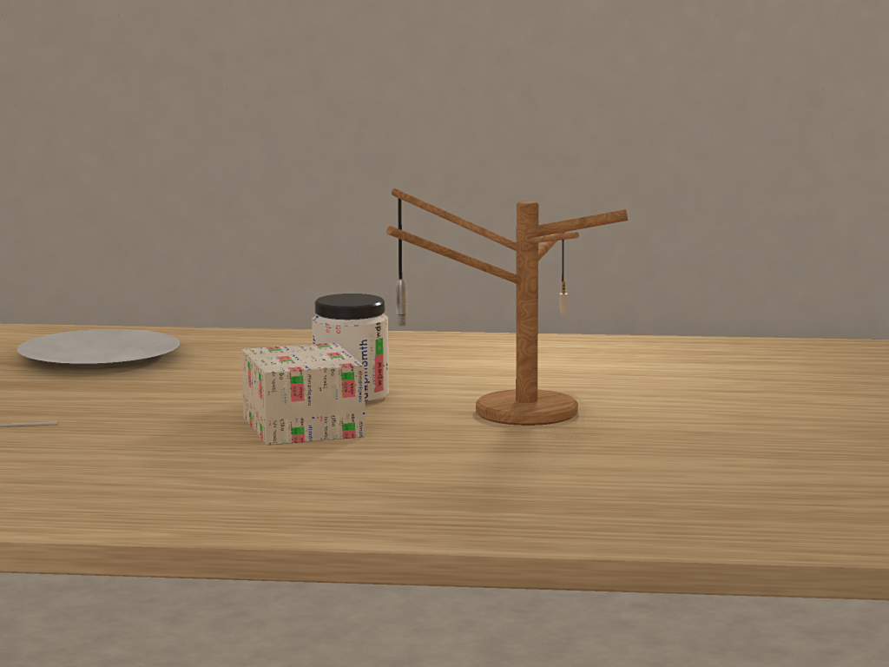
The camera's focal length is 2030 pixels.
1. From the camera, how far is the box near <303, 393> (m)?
2.04
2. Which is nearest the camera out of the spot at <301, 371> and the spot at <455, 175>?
spot at <301, 371>
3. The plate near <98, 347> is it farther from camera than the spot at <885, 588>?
Yes.
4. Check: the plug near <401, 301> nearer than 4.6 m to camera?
Yes.
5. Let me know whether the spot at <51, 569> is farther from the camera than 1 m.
Yes.
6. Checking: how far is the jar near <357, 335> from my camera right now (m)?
2.18
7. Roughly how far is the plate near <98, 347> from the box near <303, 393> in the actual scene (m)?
0.51
